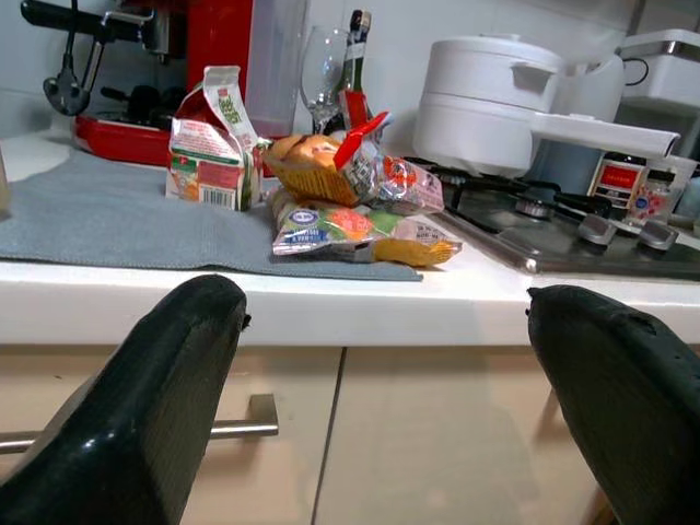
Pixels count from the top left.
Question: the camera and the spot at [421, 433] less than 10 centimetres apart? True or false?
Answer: False.

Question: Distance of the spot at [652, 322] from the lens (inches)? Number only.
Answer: 2.9

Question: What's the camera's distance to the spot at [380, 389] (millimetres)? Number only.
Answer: 306

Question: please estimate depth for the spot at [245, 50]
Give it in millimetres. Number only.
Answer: 509

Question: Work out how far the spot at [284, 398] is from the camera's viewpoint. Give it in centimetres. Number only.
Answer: 28.7

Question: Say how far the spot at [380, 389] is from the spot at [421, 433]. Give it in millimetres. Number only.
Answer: 59

